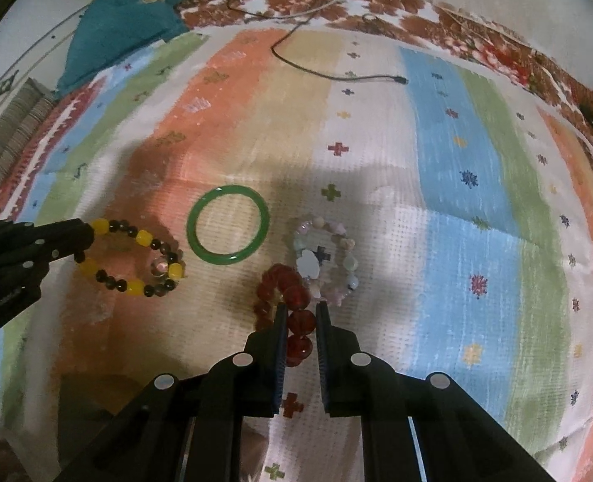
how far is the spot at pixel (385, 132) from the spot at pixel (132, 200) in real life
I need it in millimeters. 276
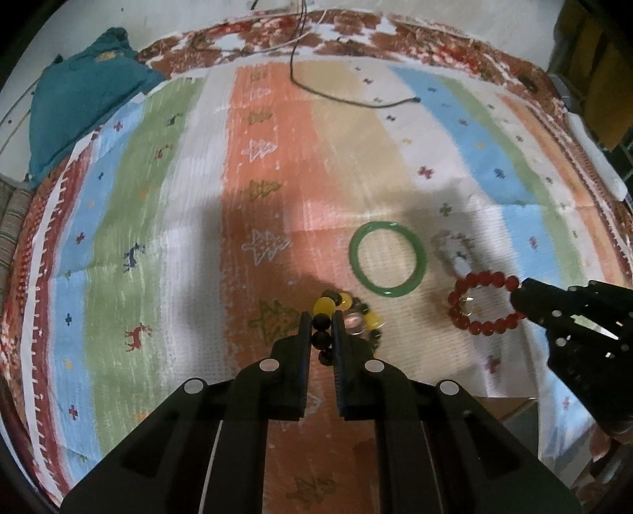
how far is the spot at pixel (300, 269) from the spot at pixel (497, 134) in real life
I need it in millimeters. 452
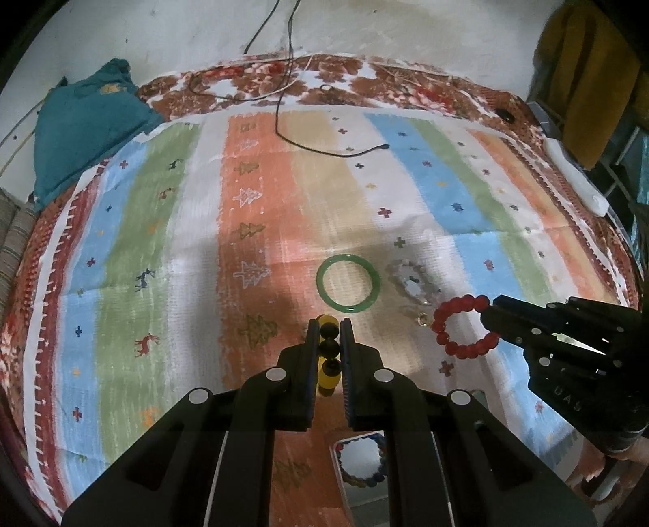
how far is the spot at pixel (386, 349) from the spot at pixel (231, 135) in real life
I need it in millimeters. 457
